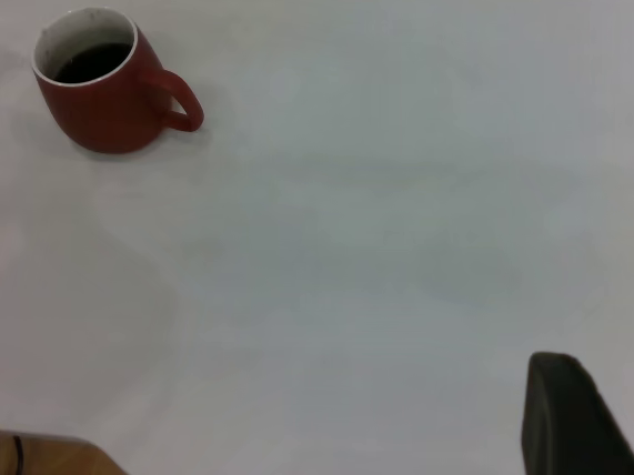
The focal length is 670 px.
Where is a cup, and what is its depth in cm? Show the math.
Position in the image: (107, 109)
Edges: (61, 129), (153, 51)
Apparent span = √((153 - 61)² + (129 - 51)²) = 121 px
Physical span ≈ 9.9 cm
Distance from the camera = focal length · physical span / apparent span = 670 · 9.9 / 121 = 54.8 cm
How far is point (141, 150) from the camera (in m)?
0.569
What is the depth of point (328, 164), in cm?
56.0
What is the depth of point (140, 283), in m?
0.509
